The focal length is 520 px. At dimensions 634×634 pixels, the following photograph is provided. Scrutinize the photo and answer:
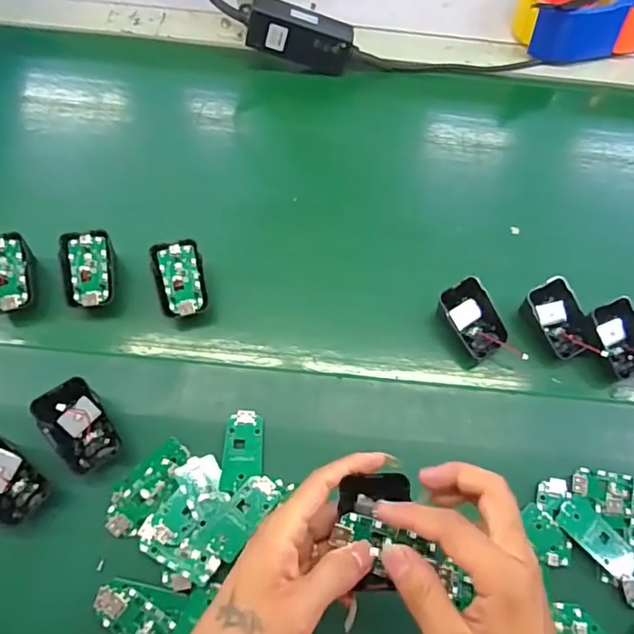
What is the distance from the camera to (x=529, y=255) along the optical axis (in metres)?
0.629

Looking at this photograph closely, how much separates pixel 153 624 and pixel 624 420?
0.408 m

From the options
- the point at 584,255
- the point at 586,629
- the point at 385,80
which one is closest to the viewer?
the point at 586,629

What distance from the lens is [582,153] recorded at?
1.884ft

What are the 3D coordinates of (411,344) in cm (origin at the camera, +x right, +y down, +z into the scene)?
(13.6, 3.7, 72.3)

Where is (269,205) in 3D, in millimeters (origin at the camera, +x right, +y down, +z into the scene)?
(-60, -149, 702)

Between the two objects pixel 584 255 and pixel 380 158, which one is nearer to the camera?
pixel 584 255

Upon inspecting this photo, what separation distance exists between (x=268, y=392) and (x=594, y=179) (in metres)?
0.438

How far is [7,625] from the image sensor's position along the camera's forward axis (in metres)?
0.408

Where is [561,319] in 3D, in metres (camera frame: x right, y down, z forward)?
(0.229, 0.002, 0.467)

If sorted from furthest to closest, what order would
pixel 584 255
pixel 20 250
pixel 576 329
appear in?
pixel 584 255
pixel 20 250
pixel 576 329

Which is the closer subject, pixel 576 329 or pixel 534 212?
pixel 576 329

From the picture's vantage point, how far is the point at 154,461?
43.5 cm

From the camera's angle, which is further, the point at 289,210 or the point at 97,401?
the point at 289,210

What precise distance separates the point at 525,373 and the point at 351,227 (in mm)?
334

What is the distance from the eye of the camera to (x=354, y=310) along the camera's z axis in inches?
29.02

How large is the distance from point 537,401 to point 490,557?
0.208m

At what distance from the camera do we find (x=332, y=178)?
2.304 ft

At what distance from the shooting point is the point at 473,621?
0.885ft

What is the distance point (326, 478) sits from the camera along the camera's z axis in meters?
0.320

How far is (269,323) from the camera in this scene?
731 mm

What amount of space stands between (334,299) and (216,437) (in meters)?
0.340

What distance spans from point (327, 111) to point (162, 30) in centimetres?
21.9
